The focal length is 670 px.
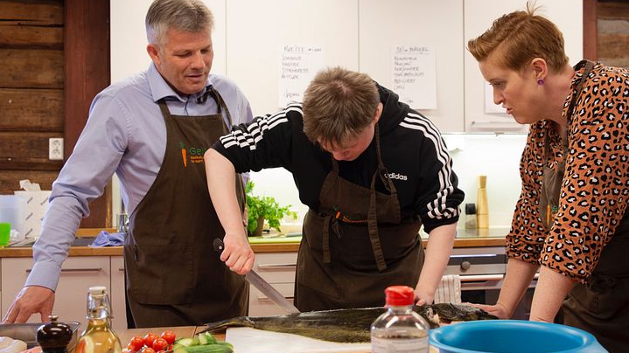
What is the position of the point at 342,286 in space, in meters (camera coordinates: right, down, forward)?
(0.08, 0.32, 1.98)

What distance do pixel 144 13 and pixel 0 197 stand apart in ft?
3.75

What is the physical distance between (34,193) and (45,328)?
2.33 meters

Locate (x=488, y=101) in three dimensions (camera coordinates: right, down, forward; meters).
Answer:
(0.92, -0.40, 3.59)

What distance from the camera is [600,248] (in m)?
1.37

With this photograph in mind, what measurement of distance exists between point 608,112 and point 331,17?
2.20 meters

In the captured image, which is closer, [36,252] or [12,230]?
[36,252]

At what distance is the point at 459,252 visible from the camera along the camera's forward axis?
3288mm

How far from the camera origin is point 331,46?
3447 mm

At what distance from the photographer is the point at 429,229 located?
1.92 meters

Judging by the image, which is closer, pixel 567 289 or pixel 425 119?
pixel 567 289

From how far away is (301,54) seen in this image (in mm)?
3407

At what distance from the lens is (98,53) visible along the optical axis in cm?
360

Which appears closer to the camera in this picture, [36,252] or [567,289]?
[567,289]

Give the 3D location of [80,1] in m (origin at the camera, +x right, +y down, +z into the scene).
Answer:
(-1.24, -0.93, 3.57)

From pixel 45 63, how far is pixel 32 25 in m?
0.21

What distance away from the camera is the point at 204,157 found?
2.02m

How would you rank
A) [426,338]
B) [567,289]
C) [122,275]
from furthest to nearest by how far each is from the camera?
[122,275] → [567,289] → [426,338]

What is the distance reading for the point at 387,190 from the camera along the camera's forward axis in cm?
192

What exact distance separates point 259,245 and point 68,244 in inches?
53.1

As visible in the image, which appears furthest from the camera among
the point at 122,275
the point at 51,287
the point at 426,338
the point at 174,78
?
the point at 122,275

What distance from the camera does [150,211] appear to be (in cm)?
203

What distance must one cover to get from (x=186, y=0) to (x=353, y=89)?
0.66m
